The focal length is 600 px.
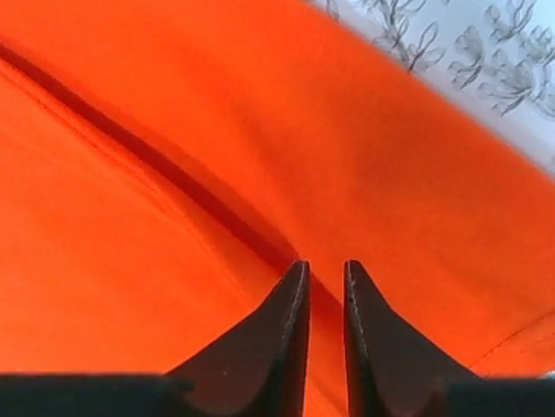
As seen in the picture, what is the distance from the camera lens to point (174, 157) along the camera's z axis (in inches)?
7.51

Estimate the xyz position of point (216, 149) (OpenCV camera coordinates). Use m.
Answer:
(-0.018, -0.018, 0.186)

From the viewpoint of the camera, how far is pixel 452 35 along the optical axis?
0.16m

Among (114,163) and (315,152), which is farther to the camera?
(114,163)

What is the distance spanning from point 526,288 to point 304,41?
0.10 metres

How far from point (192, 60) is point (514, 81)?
9.2 centimetres

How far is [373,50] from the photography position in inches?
6.38

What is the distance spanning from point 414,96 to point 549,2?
43mm

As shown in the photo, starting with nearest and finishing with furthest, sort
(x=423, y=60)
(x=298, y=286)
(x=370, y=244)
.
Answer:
(x=298, y=286) → (x=423, y=60) → (x=370, y=244)

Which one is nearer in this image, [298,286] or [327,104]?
[298,286]

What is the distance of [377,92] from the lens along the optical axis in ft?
0.54

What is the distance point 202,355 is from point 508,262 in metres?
0.12

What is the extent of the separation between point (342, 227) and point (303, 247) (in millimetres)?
15

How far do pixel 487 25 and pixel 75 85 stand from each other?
0.12 meters

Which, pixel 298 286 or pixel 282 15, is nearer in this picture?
pixel 298 286

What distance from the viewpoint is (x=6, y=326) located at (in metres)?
0.24

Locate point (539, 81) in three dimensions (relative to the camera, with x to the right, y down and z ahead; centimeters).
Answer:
(7.2, -3.5, 15.8)

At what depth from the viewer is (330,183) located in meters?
0.18

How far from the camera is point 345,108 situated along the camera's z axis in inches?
6.63

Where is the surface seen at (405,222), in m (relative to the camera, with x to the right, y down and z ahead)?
(0.039, 0.004, 0.179)

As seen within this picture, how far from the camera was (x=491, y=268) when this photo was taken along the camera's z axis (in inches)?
7.05

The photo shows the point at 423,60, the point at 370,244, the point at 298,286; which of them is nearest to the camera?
the point at 298,286

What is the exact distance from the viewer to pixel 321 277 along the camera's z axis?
19.4 centimetres
